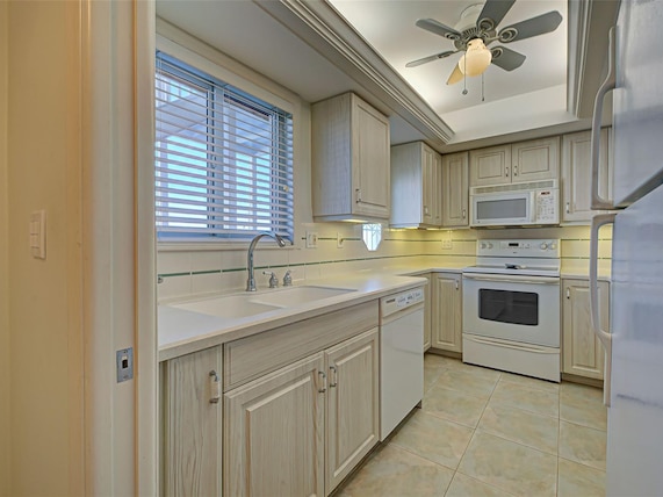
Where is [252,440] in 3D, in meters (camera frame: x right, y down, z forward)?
(-0.25, 0.62, 1.04)

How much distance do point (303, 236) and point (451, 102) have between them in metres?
2.08

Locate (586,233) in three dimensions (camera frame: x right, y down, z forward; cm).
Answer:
(248, -14, 294)

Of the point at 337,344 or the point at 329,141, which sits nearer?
the point at 337,344

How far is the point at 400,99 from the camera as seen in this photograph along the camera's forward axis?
2168 millimetres

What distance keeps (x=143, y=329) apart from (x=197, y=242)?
986 mm

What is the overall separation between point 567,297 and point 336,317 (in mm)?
2226

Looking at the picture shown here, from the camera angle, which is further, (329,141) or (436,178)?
(436,178)

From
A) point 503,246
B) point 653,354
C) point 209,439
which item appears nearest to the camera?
point 653,354

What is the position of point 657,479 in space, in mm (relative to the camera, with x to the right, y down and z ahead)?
(390, 275, 359)

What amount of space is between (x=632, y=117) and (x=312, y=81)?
172 cm

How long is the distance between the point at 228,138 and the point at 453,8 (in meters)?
1.52

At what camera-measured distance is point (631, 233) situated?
0.55 metres

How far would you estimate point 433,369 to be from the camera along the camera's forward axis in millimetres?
2855

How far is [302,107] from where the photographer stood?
2195 mm

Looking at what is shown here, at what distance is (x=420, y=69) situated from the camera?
246 cm

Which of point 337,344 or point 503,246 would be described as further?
point 503,246

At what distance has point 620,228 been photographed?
69 centimetres

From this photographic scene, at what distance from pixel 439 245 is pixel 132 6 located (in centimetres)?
370

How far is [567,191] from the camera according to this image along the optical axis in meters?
2.79

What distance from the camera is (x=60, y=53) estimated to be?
65 cm

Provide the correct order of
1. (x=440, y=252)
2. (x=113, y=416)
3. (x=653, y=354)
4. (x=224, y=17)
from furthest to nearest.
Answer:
1. (x=440, y=252)
2. (x=224, y=17)
3. (x=113, y=416)
4. (x=653, y=354)

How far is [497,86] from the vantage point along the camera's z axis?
269cm
